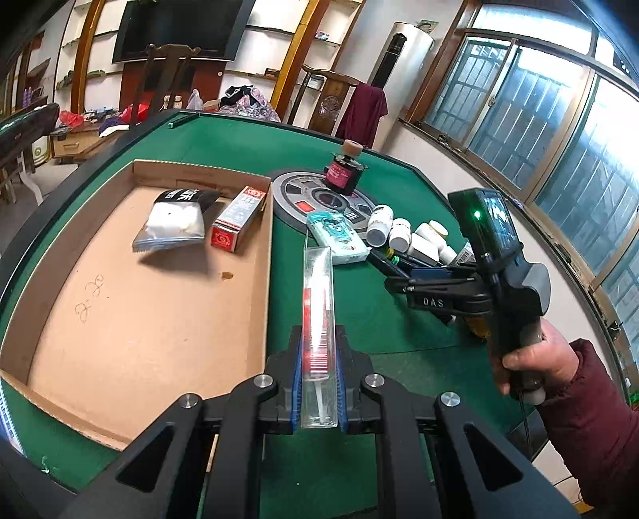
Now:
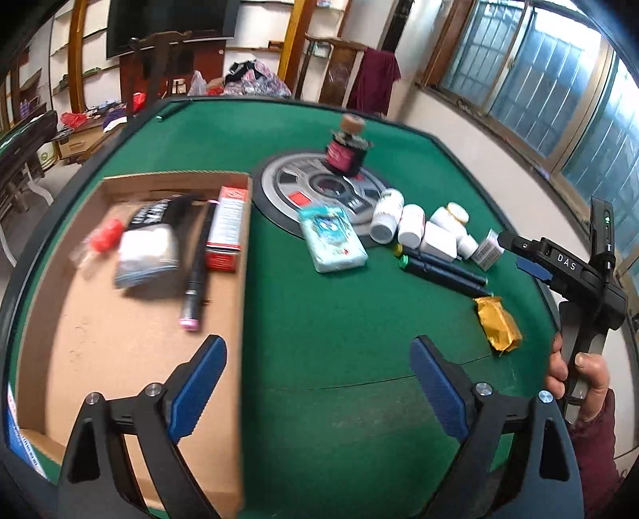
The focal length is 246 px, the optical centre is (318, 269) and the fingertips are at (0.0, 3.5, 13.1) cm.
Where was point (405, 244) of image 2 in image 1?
[395, 248]
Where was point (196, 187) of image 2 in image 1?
[222, 184]
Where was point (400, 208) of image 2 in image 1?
[391, 220]
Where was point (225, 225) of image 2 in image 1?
[249, 216]
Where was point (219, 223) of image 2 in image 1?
[243, 213]
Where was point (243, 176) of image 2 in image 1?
[265, 179]
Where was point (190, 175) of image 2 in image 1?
[217, 171]
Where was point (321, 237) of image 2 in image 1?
[331, 235]
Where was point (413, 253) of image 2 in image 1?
[403, 256]
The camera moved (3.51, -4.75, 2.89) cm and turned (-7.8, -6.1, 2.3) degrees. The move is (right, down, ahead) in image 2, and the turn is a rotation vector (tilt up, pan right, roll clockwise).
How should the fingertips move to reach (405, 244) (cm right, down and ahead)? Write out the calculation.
Same point in image 1: (395, 248)
Lens distortion: small
With the camera's turn undone = (395, 248) rotated by (7.8, 6.1, -2.3) degrees = (425, 208)
Disparity in y = 208 - 244 = -36 px
Pixels from centre = 208 - 269 = -61 px
Depth = (focal length * move down - pixels from centre * move ahead) / disparity = (246 * (-4.75) - (-61) * 2.89) / (-36) = (-1168.5 - (-176.29)) / (-36) = -992.21 / (-36) = 27.6 cm
Right of the camera ≈ 10.2 cm
Down from the camera ≈ -2.9 cm
Offset = (right, down, depth) - fingertips = (10.2, -2.9, 27.6) - (0.0, 3.5, 13.1) = (10.2, -6.4, 14.5) cm
If I closed now, would that point be between the fingertips? no
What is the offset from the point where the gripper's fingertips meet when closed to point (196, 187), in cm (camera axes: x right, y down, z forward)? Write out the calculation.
Same point in image 1: (222, 184)
Lens distortion: too large to triangulate
Depth ≈ 24.6 cm
Right of the camera ≈ -14.0 cm
Down from the camera ≈ -9.3 cm
Offset = (right, down, depth) - fingertips = (-14.0, -9.3, 24.6) - (0.0, 3.5, 13.1) = (-14.0, -12.8, 11.5) cm
If I closed now, would that point be between the fingertips? no
